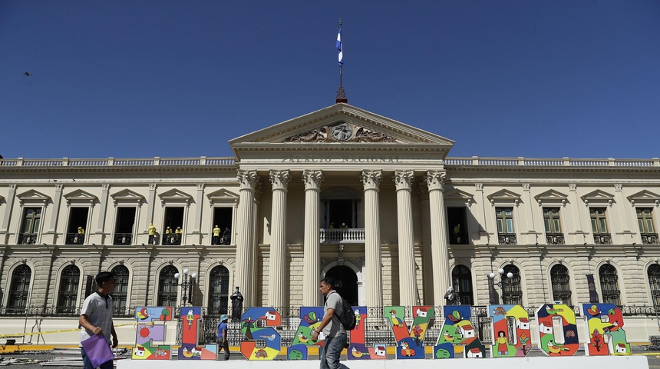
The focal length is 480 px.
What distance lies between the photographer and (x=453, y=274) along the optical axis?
28344 mm

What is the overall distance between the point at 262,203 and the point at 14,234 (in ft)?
50.2

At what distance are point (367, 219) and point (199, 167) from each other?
1129 centimetres

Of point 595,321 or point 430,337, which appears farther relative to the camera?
point 430,337

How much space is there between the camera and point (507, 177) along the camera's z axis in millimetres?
30016

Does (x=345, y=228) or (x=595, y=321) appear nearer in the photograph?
(x=595, y=321)

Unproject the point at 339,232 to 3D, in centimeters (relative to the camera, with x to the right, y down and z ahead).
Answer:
(57, 284, 2833)

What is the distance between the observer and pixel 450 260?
28359mm

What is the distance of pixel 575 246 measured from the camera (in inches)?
1128

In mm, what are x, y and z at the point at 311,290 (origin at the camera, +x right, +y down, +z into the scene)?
(-927, 5423, 24625)

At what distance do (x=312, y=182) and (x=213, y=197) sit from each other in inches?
284

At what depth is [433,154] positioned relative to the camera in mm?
27141

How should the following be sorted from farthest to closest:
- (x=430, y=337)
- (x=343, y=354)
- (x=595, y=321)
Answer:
(x=430, y=337)
(x=343, y=354)
(x=595, y=321)

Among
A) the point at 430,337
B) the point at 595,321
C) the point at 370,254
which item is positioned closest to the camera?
the point at 595,321

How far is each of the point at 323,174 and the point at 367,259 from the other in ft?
17.4

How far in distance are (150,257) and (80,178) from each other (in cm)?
696

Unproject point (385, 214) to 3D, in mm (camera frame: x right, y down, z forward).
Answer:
(3391, 1847, 29203)

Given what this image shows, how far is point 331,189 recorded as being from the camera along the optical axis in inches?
1168

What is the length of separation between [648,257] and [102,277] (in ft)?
104

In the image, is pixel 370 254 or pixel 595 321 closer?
pixel 595 321

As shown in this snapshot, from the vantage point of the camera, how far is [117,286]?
28.5 meters

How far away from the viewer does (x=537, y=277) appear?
92.5 feet

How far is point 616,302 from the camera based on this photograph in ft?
92.5
